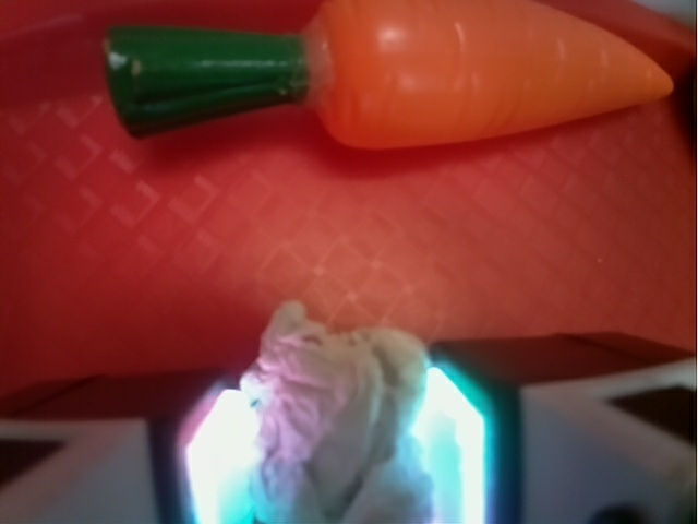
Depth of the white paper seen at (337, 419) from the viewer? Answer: By my estimate, the white paper seen at (337, 419) is 5.7 centimetres from the camera.
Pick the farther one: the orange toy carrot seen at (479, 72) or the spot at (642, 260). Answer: As for the orange toy carrot seen at (479, 72) and the spot at (642, 260), the farther away is the spot at (642, 260).
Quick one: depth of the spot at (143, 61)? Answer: The camera is separated from the spot at (143, 61) by 5.0 centimetres.
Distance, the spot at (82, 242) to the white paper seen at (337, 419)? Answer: The distance of the spot at (82, 242) from the white paper seen at (337, 419) is about 5.6 centimetres.
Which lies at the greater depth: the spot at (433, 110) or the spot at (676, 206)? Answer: As for the spot at (433, 110) and the spot at (676, 206), the farther away is the spot at (676, 206).
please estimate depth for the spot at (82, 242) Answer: The distance from the camera to the spot at (82, 242) is 6.5 centimetres.
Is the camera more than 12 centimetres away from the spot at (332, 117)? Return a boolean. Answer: False
